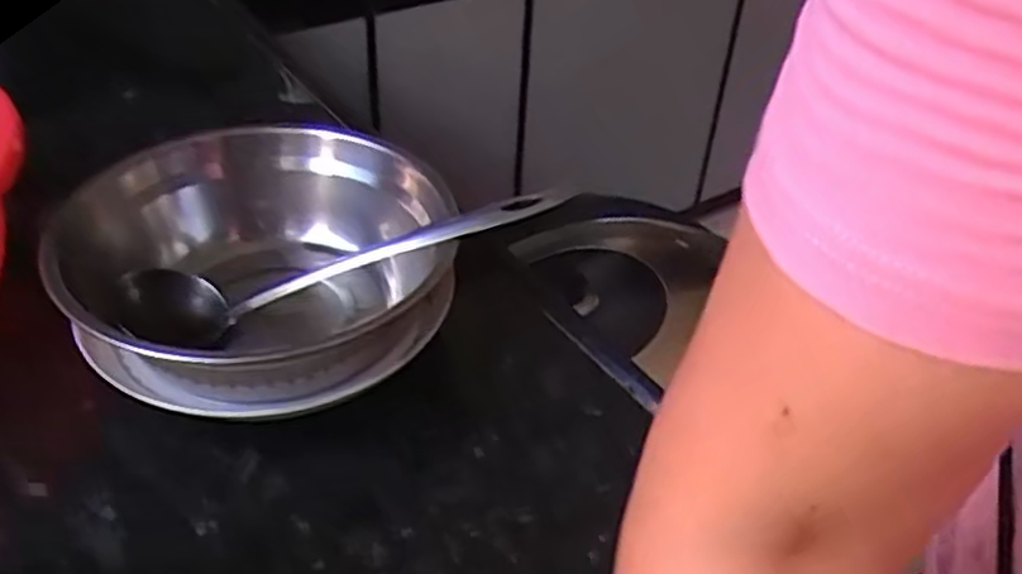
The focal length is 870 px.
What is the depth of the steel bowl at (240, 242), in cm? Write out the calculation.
Endpoints: (39, 271), (454, 271)
Physical span ≈ 22.9 cm
Apparent span = 454 - 39 = 415 px
Depth = focal length · physical span / apparent span = 870 · 22.9 / 415 = 48.0 cm
